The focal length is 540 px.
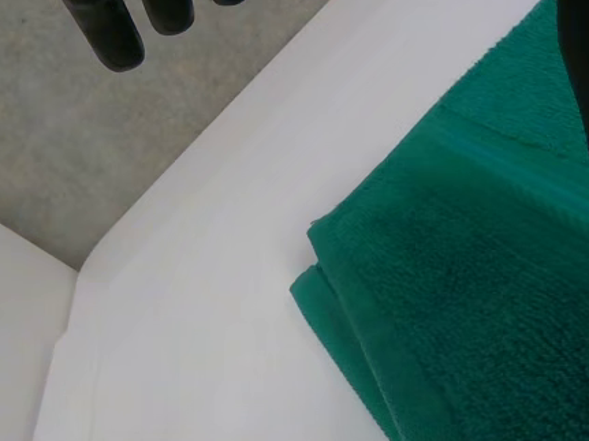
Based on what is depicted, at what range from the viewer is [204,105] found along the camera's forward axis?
2.149 ft

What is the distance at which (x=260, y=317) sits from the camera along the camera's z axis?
30.4 cm

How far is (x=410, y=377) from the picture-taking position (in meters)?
0.203

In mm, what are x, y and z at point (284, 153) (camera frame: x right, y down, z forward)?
(-7, -53, 423)

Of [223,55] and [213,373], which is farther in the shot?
[223,55]

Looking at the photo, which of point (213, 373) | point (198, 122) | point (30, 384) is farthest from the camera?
point (198, 122)

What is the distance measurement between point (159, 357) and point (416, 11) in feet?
1.040

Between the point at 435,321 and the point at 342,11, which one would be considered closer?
the point at 435,321

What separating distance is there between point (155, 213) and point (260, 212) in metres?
0.234

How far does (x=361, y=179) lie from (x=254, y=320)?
0.101 metres

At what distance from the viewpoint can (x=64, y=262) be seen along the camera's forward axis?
0.691 m

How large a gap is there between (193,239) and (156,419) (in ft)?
0.539

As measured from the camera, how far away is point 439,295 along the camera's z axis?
220mm

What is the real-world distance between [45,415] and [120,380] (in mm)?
107

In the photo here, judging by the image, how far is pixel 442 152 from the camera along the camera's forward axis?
0.270 metres

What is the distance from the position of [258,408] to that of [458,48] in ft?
0.787

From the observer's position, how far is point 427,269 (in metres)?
0.233

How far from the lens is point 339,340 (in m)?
0.246

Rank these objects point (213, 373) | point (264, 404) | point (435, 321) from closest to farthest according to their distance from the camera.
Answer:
point (435, 321)
point (264, 404)
point (213, 373)

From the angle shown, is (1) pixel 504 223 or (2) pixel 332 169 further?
(2) pixel 332 169

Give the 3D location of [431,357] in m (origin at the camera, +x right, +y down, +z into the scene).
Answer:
(0.052, 0.051, 0.202)

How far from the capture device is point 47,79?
1.976 ft

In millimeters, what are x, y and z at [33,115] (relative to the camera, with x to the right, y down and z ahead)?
(-292, -119, 613)
